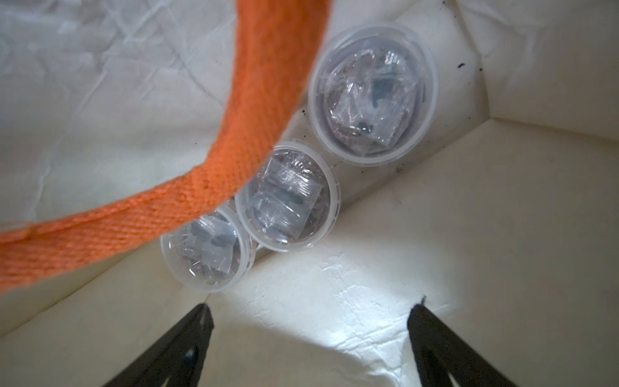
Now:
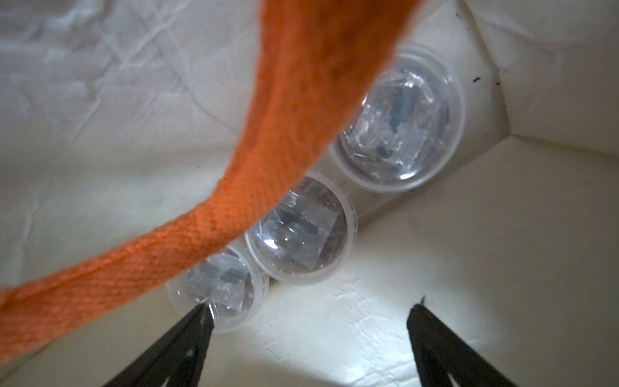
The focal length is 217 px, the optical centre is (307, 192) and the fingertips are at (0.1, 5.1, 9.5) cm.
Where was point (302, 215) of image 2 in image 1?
[289, 187]
